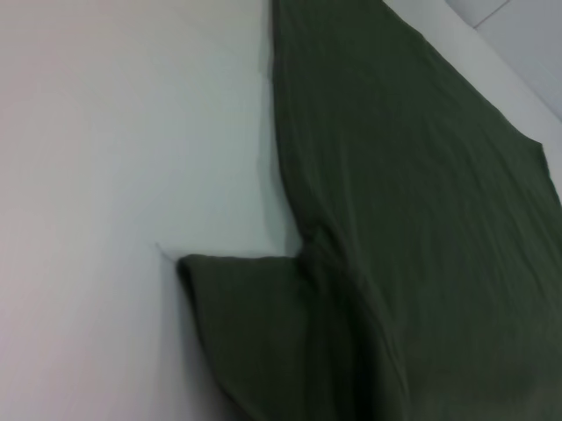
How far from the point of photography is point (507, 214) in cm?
53.0

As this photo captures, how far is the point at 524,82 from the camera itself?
0.977 m

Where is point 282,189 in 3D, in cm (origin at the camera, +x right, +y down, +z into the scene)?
(0.4, -1.3, 29.2)

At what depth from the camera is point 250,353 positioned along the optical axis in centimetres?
21.5

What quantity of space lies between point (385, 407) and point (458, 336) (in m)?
0.124

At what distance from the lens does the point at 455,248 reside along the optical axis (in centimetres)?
40.3

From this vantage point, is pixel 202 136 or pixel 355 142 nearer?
pixel 202 136

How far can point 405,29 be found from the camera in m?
0.613

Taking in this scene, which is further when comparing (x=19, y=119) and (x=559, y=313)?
(x=559, y=313)

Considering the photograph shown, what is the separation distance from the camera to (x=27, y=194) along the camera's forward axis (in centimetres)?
18.6

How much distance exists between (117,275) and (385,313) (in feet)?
0.505

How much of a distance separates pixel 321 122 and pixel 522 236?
28.2 centimetres

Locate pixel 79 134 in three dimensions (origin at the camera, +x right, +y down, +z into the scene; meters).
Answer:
(-0.078, -0.031, 0.215)

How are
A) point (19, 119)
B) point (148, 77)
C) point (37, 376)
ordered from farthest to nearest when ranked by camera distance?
point (148, 77), point (19, 119), point (37, 376)

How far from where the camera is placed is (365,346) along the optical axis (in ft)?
0.824

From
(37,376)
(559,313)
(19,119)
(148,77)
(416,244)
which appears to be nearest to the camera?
(37,376)

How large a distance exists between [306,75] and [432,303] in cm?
18.0

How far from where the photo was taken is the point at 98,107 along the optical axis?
0.230m

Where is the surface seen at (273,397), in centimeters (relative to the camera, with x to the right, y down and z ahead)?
(-0.1, 7.3, 21.2)

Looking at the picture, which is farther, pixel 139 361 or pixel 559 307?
pixel 559 307

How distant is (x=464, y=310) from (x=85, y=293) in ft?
0.865

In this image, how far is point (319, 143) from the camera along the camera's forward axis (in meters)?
0.343

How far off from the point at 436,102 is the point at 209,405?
0.456 meters
